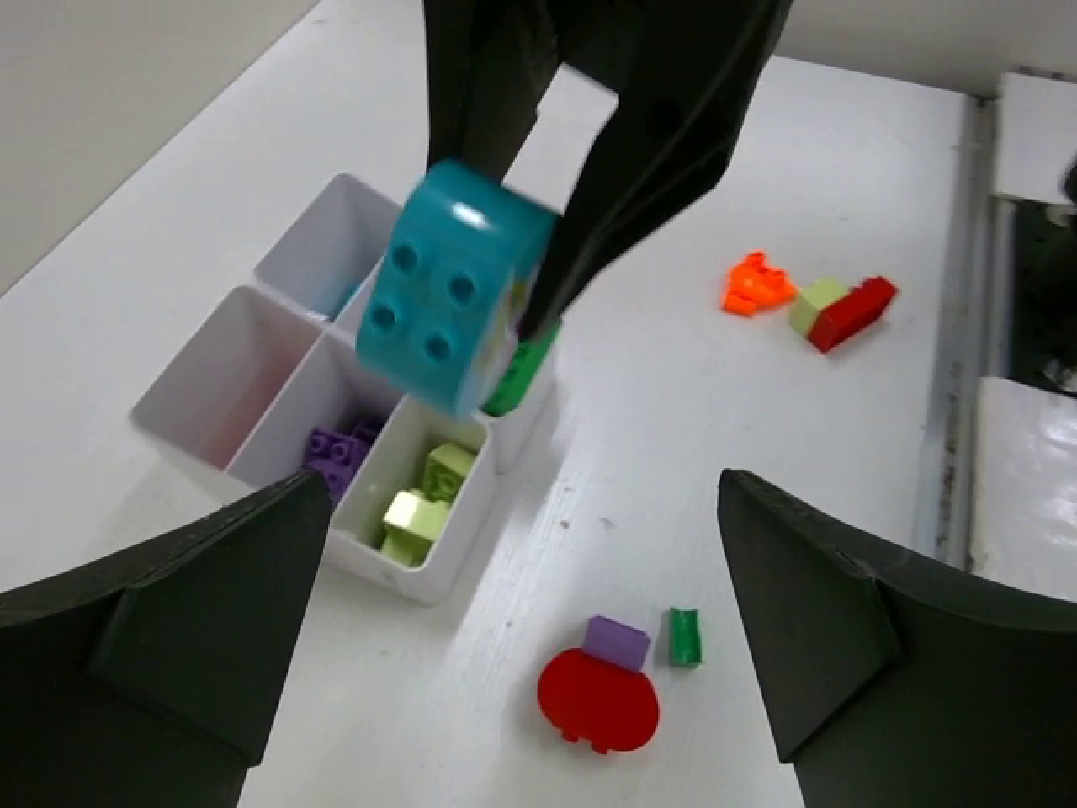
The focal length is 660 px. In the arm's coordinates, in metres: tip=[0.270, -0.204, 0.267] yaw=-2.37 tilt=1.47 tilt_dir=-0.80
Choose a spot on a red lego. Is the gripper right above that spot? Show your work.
Red lego: at (862, 307)
Spot straight below the gripper: (546, 685)
Error right in the picture ≈ 0.228 m
Error up in the picture ≈ 0.251 m
Picture right, in the arm's axes = (cos(yaw), sin(yaw)) = (cos(-2.37), sin(-2.37)) = (-0.717, -0.697)
Picture up, in the arm's axes = (-sin(yaw), cos(yaw)) = (0.697, -0.717)
Move = error right · picture right + error up · picture up = 0.228 · (-0.717, -0.697) + 0.251 · (0.697, -0.717) = (0.011, -0.339) m
New position = tip + move = (0.270, -0.204) + (0.011, -0.339) = (0.281, -0.543) m
Distance to move = √(0.011² + (-0.339)²) = 0.339 m
Lined up (within 0.02 m)? 0.339 ≥ 0.02, so no
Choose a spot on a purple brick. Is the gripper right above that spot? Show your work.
Purple brick: at (611, 640)
Spot straight below the gripper: (546, 685)
Error right in the picture ≈ 0.033 m
Error up in the picture ≈ 0.017 m
Picture right, in the arm's axes = (cos(yaw), sin(yaw)) = (cos(-2.37), sin(-2.37)) = (-0.717, -0.697)
Picture up, in the arm's axes = (-sin(yaw), cos(yaw)) = (0.697, -0.717)
Move = error right · picture right + error up · picture up = 0.033 · (-0.717, -0.697) + 0.017 · (0.697, -0.717) = (-0.012, -0.035) m
New position = tip + move = (0.270, -0.204) + (-0.012, -0.035) = (0.258, -0.239) m
Distance to move = √((-0.012)² + (-0.035)²) = 0.037 m
Lined up (within 0.02 m)? 0.037 ≥ 0.02, so no
